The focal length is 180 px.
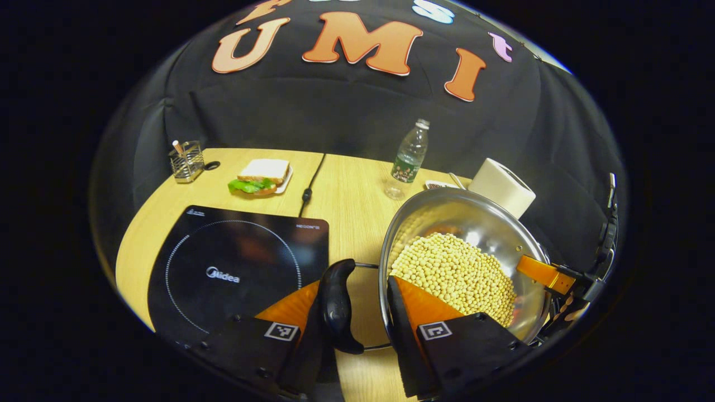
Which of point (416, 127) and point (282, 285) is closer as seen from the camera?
point (282, 285)

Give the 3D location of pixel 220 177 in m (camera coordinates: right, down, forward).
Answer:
(-0.365, -0.073, 0.377)

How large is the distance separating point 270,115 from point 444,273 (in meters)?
0.69

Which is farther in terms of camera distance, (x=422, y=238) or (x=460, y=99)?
(x=460, y=99)

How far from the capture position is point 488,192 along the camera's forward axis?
0.46 metres

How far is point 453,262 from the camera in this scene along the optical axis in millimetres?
203

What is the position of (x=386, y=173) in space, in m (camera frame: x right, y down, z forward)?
(0.098, -0.101, 0.556)

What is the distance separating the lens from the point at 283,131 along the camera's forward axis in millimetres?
565

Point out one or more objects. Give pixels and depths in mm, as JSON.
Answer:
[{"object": "induction cooktop", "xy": [234, 267], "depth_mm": 171}]

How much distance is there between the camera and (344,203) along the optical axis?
0.39 metres

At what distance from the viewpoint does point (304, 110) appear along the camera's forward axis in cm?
51.3

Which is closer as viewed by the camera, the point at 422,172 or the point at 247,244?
the point at 247,244

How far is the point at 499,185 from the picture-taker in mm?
412

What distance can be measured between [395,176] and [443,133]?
0.35m

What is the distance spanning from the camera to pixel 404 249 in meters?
0.20

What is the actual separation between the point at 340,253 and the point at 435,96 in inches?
23.80

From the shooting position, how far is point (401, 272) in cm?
17.9

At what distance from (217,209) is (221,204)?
7.8 centimetres
